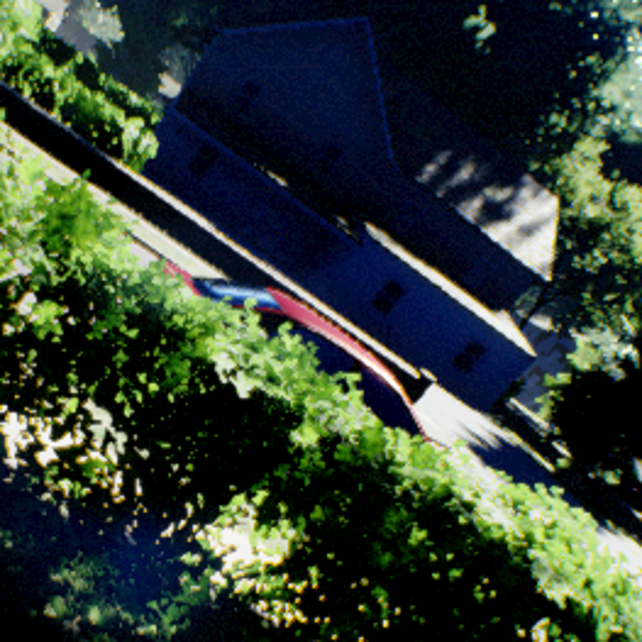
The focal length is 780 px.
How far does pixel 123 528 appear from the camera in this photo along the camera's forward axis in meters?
3.82

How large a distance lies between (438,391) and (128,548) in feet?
100

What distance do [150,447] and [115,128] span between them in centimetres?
1714

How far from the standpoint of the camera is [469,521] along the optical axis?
163 inches

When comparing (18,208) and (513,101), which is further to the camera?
(513,101)

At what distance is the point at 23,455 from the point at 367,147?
1500 inches

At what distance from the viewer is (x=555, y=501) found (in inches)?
202

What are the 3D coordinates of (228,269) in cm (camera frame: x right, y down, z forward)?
(-250, -128, 2030)

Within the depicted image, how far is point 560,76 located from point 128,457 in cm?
5211

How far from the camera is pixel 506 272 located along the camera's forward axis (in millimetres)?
43815

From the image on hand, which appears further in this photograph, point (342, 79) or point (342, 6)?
point (342, 6)

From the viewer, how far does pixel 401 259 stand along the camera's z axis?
37.1 metres

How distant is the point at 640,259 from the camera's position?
52.5 metres

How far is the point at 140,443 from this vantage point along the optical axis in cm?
380

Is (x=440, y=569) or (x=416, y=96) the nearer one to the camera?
(x=440, y=569)

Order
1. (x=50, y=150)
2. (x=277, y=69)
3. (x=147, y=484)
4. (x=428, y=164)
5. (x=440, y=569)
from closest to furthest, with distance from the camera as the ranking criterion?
1. (x=147, y=484)
2. (x=440, y=569)
3. (x=50, y=150)
4. (x=277, y=69)
5. (x=428, y=164)

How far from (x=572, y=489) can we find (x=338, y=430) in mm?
32797

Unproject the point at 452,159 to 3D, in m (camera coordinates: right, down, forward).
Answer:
(6.30, -8.14, 44.15)

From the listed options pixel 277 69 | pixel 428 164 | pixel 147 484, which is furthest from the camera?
pixel 428 164

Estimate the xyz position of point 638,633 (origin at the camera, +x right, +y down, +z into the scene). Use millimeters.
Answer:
(1731, 1784, 4726)

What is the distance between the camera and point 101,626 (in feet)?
13.1

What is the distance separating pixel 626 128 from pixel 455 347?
43.2 meters

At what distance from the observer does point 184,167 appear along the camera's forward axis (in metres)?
38.9
